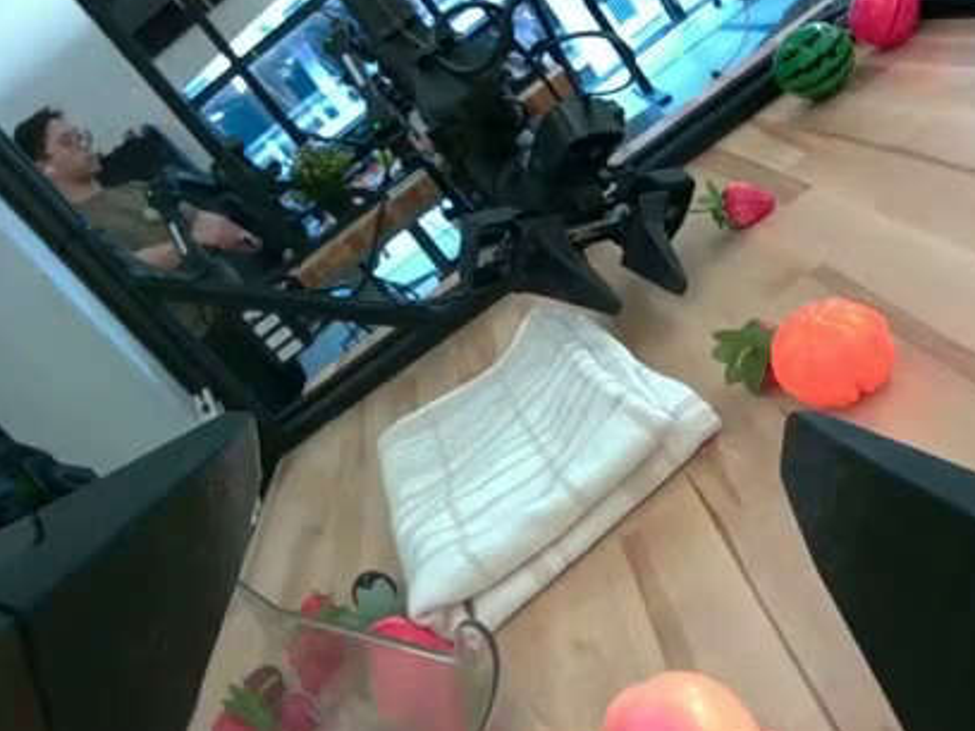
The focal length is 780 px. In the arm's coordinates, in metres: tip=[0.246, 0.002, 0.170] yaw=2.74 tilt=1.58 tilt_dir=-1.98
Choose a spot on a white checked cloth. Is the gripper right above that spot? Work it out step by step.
White checked cloth: at (538, 450)
Spot straight below the gripper: below the image
Error right in the image ≈ -0.079 m
Error up in the image ≈ 0.293 m
Image right, in the arm's axes = (cos(yaw), sin(yaw)) = (cos(2.74), sin(2.74)) = (-0.920, 0.391)
Image up, in the arm's axes = (-sin(yaw), cos(yaw)) = (-0.391, -0.920)
Move = error right × image right + error up × image up = -0.079 × (-0.920, 0.391) + 0.293 × (-0.391, -0.920) = (-0.042, -0.300) m
Target = tip + move = (0.246, 0.002) + (-0.042, -0.300) = (0.204, -0.298) m
Length of the move = √((-0.042)² + (-0.300)²) = 0.303 m
Lined up (within 0.02 m)? 0.303 ≥ 0.02, so no
